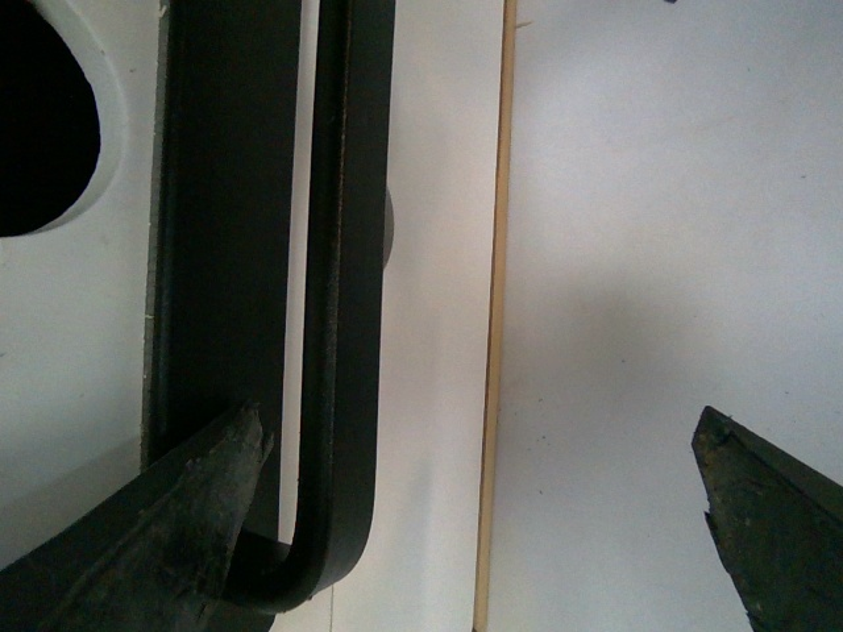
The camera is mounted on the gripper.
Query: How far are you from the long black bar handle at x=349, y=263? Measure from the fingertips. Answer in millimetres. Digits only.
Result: 42
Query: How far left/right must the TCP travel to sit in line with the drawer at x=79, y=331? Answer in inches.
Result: left by 2.4
